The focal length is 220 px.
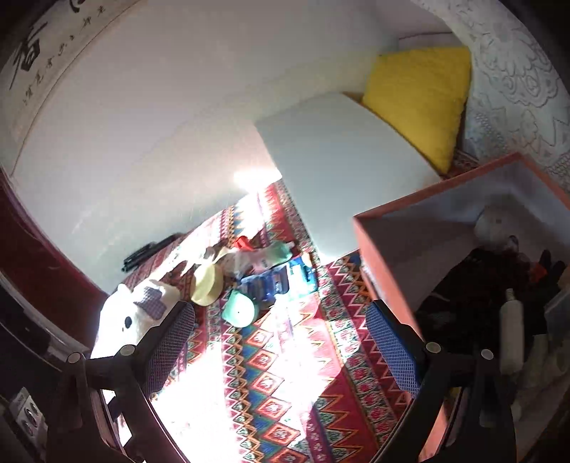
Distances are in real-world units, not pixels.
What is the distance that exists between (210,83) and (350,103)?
1.360ft

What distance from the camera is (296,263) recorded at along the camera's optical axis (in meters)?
0.390

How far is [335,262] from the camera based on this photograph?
356mm

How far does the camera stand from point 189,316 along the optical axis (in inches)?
3.95

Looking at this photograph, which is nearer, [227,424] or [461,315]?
[461,315]

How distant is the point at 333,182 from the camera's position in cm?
41.7

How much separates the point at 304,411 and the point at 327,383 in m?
0.048

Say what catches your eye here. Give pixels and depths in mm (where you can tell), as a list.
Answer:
- white bottle (511, 331)
- plush toy (132, 313): 360 mm

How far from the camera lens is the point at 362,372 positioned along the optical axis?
0.217 metres

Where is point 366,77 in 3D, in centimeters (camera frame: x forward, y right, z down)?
(55.4, 29.6, -56.8)

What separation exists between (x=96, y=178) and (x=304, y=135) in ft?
2.399

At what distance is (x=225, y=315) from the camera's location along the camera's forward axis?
349 millimetres

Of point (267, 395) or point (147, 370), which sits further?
point (267, 395)

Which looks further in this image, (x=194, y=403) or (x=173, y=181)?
(x=173, y=181)

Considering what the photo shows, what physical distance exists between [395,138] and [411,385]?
1.688ft

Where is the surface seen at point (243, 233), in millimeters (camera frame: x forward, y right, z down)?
(533, -90, -21)

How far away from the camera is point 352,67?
20.73 inches

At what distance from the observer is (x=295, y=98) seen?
583mm
